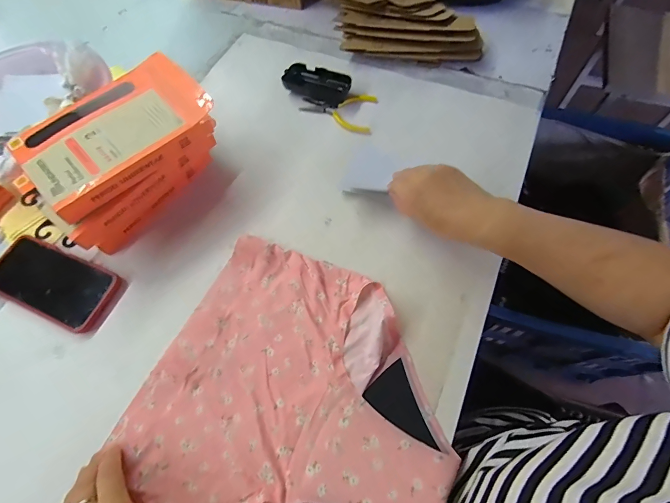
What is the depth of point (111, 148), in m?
0.397
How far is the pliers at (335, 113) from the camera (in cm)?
55.1
